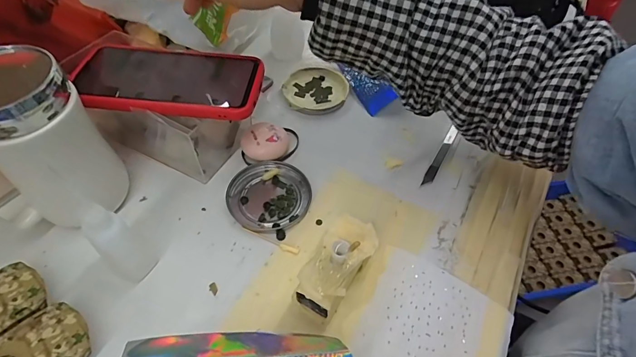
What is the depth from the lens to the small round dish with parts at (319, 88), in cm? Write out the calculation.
Opposite edges: (281, 90), (350, 90)
Real size parallel to the image plane ≈ 8.5 cm
Size in the image = 350 − 281 = 69 px
Focal length ≈ 360 px
Distance from the camera = focal length × real size / size in the image = 360 × 8.5 / 69 = 44.3 cm
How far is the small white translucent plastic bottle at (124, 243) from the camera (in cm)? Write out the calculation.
Opposite edges: (84, 215), (149, 273)
Real size parallel to the image plane ≈ 6.7 cm
Size in the image = √((149 − 84)² + (273 − 215)²) = 87 px
Distance from the camera = focal length × real size / size in the image = 360 × 6.7 / 87 = 27.7 cm
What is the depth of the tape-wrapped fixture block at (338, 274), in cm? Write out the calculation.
Opposite edges: (370, 222), (309, 315)
Real size parallel to the image plane ≈ 8.9 cm
Size in the image = √((370 − 309)² + (315 − 222)²) = 111 px
Distance from the camera = focal length × real size / size in the image = 360 × 8.9 / 111 = 28.9 cm
